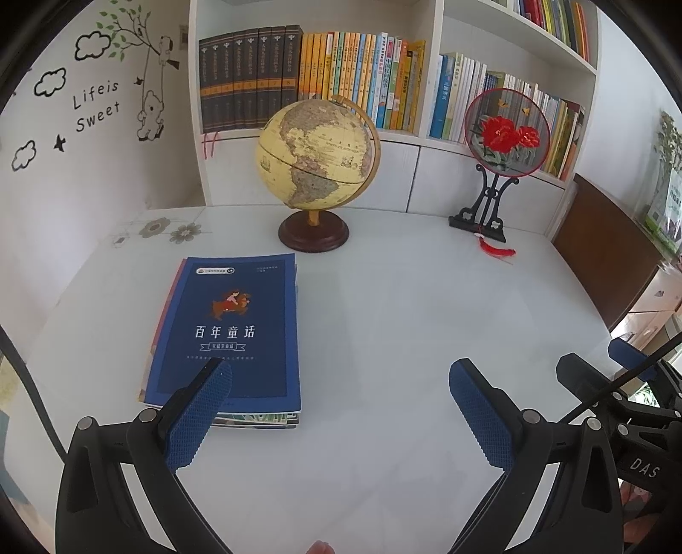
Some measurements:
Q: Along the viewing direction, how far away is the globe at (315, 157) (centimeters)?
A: Somewhere near 32.6 cm.
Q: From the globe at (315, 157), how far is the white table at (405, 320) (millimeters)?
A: Close to 265 mm.
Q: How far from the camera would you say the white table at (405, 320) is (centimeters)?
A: 37.6 cm from the camera.
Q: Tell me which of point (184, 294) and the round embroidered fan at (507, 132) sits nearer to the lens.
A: Should be point (184, 294).
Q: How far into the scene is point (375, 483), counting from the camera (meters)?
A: 0.214 m or so.
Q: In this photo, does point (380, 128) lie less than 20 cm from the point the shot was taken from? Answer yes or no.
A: No
